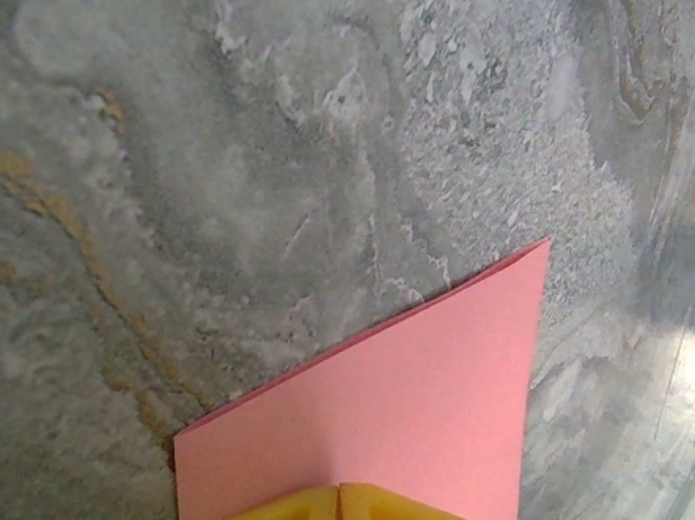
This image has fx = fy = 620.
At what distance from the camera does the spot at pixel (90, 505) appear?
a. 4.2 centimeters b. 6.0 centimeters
b
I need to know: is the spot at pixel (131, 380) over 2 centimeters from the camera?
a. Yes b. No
a
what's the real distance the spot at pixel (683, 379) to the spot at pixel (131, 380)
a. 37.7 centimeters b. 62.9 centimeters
a
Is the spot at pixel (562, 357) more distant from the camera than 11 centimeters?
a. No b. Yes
b
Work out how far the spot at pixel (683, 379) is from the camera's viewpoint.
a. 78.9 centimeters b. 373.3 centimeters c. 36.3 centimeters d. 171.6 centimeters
c
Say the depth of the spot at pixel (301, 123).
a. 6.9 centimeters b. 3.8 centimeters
a
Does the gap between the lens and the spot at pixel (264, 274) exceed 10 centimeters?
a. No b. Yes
a
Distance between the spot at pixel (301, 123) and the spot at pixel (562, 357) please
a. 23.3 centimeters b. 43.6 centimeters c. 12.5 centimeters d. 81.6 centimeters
c
